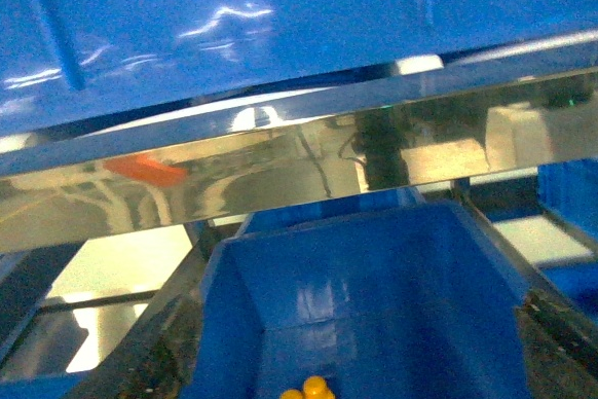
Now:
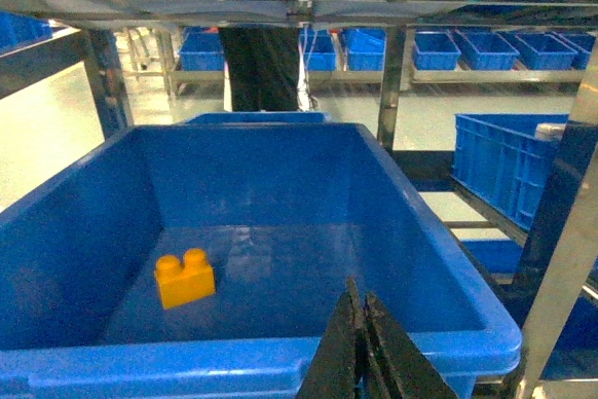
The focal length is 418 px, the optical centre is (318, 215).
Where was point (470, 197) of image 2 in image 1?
[565, 226]
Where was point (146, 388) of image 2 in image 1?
out of view
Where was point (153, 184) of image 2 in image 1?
[249, 292]
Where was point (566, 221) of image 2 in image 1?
out of view
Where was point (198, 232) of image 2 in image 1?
[300, 332]
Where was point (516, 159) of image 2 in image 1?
out of view
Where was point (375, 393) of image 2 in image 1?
on the gripper
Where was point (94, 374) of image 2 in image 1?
out of view
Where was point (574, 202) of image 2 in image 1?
out of view
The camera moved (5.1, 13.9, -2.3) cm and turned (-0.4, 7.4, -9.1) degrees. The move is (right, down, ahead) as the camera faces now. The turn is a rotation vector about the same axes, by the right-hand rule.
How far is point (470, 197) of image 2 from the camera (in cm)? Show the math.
Match in image 1: (565, 226)
Lens distortion: small
With the camera's turn undone = (565, 226) rotated by (0.4, -7.4, 9.1) degrees = (493, 255)
Disparity in y = 255 - 197 = 58 px
Pixels from centre = 255 - 215 = 40 px
Depth = (focal length · move down - pixels from centre · move ahead) / disparity = (418 · 13.9 - 40 · (-2.3)) / 58 = (5810.2 - (-92)) / 58 = 5902.2 / 58 = 101.8 cm
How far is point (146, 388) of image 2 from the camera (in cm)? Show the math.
Match in image 1: out of view, so can't triangulate
Depth by eye ≈ 18.5 cm
